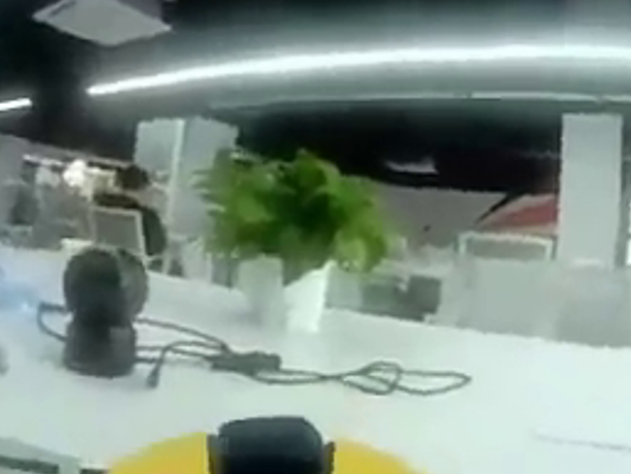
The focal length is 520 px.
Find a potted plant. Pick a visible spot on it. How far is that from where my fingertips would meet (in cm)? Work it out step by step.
Where the fingertips would meet: pixel (332, 407), depth: about 12.8 cm
Potted plant: pixel (295, 214), depth: about 83.4 cm
Ahead = object depth - fingertip depth = 83.4 - 12.8 = 70.6 cm
Right of the fingertips: about -0.1 cm
Down from the fingertips: about -2.3 cm
Total distance = sqrt(ahead^2 + right^2 + down^2) = sqrt(70.6^2 + (-0.1)^2 + (-2.3)^2) = 70.6 cm
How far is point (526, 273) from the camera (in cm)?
123.9
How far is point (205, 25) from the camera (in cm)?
391.1
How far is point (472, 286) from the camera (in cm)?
129.5
